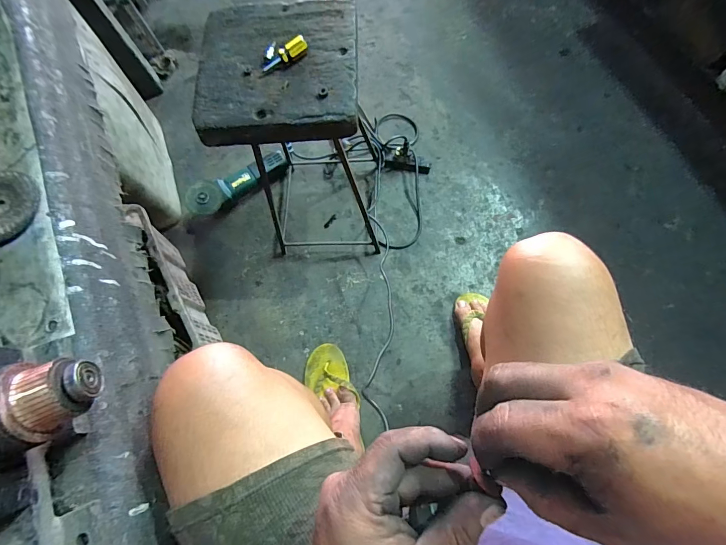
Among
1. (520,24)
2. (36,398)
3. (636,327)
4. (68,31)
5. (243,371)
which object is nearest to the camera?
(36,398)

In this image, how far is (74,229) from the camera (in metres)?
0.439

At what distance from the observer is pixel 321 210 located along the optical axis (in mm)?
1028

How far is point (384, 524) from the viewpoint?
0.200 m

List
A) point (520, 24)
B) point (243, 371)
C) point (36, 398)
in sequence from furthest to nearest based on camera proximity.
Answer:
point (520, 24)
point (243, 371)
point (36, 398)

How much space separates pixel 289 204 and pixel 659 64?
46.00 inches

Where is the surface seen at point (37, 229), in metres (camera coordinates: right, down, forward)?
(-0.365, -0.049, 0.419)

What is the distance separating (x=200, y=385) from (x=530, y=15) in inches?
56.67

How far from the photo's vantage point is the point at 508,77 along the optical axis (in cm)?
113.8

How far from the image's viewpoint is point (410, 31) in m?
1.197

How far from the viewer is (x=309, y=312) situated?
37.41 inches

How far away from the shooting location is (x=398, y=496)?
22.1 cm

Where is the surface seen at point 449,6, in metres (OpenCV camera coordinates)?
(0.280, -0.864, 1.217)

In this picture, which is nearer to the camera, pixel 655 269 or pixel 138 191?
pixel 138 191

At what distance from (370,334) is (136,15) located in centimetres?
118.4

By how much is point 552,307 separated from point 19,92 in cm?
71.1

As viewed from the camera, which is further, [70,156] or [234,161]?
[234,161]

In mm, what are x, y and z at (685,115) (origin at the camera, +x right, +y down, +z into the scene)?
(938, -456, 1091)

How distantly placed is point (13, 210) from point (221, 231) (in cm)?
60.5

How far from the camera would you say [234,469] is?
0.326m

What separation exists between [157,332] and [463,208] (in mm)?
787

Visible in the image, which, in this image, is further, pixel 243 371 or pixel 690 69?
pixel 690 69

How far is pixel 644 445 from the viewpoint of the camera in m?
0.153
